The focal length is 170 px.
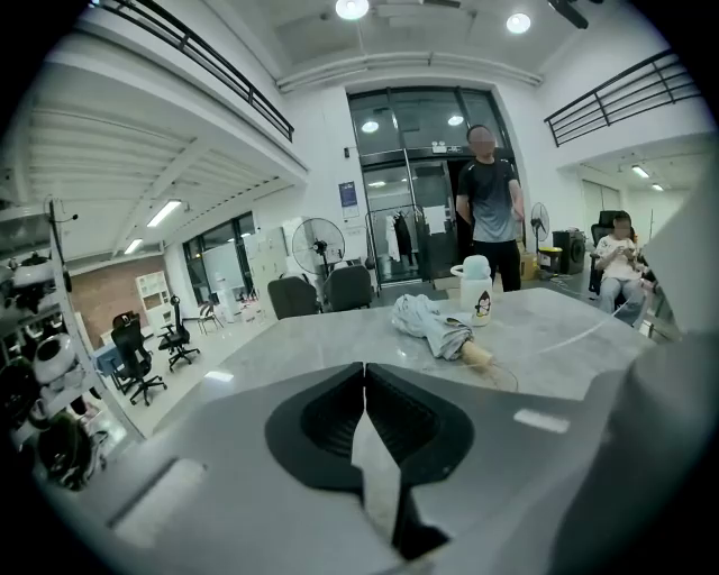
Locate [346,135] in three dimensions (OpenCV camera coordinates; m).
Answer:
(-0.300, -2.833, 2.622)

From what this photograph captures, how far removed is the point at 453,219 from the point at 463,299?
3.403m

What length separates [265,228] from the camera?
3146 millimetres

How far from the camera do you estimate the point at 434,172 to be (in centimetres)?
291.4

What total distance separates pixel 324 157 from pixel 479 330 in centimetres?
358.4

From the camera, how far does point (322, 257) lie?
2378mm

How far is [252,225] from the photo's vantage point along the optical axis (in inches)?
136.42

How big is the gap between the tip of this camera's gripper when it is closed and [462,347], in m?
0.277

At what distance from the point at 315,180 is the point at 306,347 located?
129.67 inches

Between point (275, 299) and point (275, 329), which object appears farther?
point (275, 299)

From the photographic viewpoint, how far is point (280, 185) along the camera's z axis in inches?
113.96

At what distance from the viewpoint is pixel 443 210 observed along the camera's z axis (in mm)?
3087

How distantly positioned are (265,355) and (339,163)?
3.376m

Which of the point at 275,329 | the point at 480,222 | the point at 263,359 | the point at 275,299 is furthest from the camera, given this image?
the point at 275,299

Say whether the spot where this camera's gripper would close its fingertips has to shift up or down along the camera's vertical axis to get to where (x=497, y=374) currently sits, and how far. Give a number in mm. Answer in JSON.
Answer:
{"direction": "down", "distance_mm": 116}

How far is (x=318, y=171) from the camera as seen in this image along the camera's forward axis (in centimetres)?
280.9

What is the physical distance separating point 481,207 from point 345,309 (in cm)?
140.5

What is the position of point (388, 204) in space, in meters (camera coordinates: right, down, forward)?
(0.516, -1.561, 3.180)

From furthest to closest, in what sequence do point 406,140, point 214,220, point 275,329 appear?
1. point 214,220
2. point 406,140
3. point 275,329

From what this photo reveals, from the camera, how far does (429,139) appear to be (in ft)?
8.978

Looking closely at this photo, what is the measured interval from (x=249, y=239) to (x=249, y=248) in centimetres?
17.3

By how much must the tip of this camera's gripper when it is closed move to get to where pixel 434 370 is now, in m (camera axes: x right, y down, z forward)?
(0.135, 0.120, 0.189)

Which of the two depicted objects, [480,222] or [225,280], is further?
[225,280]

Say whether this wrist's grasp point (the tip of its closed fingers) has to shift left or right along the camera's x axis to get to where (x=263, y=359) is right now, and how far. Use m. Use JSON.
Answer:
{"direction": "left", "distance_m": 0.289}

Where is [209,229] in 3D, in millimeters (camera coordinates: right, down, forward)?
(-4084, -1430, 3502)

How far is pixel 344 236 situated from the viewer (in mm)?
3076
